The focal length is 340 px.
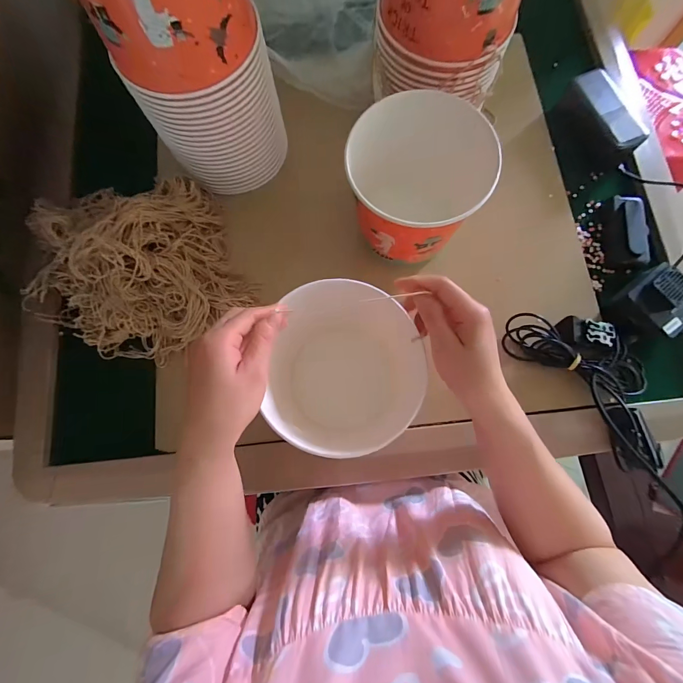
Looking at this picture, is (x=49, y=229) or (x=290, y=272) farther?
(x=290, y=272)

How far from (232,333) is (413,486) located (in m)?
0.322

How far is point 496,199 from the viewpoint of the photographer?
1.770 feet

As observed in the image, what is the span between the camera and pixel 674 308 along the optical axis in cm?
42.0

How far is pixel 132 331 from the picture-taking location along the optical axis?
1.449 ft

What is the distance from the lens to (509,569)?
0.290 metres

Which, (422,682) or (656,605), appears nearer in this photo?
(422,682)

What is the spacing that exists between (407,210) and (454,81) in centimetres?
15.4

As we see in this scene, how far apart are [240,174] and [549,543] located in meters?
0.559

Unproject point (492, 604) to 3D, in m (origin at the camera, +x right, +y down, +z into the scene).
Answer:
(0.113, 0.197, 0.256)

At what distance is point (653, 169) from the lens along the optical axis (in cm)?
51.5

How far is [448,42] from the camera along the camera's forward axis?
376mm

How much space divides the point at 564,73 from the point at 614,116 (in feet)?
0.503

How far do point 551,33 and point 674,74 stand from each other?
435mm

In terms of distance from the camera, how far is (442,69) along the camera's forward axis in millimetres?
403

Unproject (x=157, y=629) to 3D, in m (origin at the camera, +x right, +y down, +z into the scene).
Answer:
(-0.157, 0.246, 0.293)

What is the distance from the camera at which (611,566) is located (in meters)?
0.311

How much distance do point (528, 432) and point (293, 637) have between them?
0.816 feet

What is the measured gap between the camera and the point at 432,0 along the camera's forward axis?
1.138 feet

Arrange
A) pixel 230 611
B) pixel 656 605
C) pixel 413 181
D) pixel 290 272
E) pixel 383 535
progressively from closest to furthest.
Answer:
pixel 656 605 < pixel 230 611 < pixel 383 535 < pixel 413 181 < pixel 290 272

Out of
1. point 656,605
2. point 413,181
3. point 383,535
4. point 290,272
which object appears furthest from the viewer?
point 290,272

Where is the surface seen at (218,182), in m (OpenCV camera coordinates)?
(-0.172, -0.222, 0.478)

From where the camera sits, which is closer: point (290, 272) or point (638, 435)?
point (638, 435)
